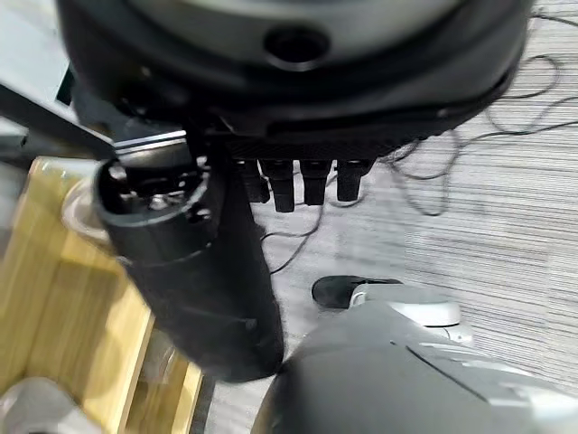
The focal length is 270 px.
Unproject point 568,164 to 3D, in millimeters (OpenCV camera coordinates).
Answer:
(544, -117, 523)

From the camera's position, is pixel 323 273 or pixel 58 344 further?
pixel 323 273

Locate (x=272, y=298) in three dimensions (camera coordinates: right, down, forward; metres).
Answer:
(-0.005, 0.023, 0.086)

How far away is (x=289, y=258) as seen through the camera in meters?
0.634

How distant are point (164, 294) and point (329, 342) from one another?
0.061m

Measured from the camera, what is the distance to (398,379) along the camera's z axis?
2.35 inches

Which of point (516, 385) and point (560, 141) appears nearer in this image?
point (516, 385)

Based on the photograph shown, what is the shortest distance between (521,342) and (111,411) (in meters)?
0.665

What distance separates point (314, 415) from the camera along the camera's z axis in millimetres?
60

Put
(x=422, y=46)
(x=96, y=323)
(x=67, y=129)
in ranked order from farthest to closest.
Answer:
1. (x=96, y=323)
2. (x=67, y=129)
3. (x=422, y=46)

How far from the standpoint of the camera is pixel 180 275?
0.206ft

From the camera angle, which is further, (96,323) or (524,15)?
(96,323)

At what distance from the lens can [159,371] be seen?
1.700 ft

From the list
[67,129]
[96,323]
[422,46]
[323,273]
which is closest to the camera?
[422,46]

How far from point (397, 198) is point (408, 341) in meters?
0.567

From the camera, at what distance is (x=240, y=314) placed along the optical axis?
0.076 meters

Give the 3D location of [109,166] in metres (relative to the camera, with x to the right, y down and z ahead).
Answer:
(-0.039, -0.013, 0.061)

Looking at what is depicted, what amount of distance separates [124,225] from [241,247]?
0.026m

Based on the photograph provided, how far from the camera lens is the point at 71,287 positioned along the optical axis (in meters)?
0.430

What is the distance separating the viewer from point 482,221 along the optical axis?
1.786 ft

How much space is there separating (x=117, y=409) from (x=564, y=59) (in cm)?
102.6

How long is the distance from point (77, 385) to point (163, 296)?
464 mm

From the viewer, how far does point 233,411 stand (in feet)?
1.968
